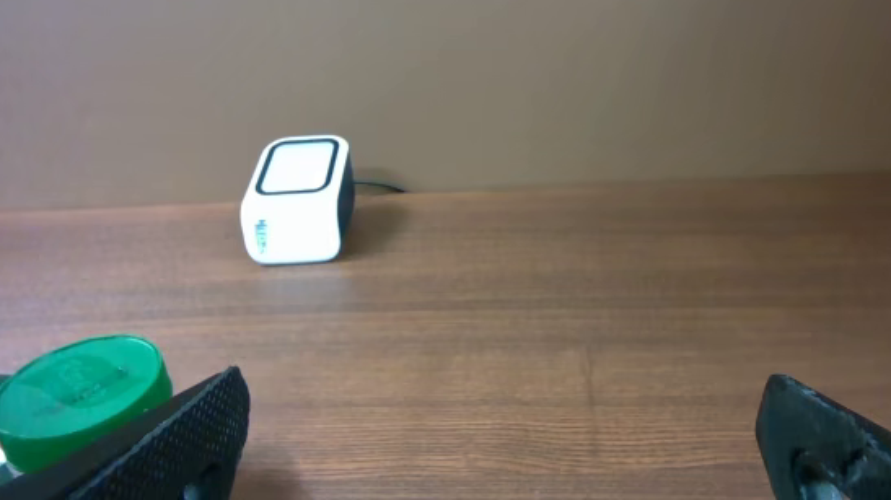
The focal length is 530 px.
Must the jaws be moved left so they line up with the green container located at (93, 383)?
Yes.
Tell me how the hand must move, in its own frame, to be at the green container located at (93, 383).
Left by 19.6 centimetres, down by 10.9 centimetres and forward by 11.8 centimetres.
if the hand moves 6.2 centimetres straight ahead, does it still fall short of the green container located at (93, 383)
Yes.
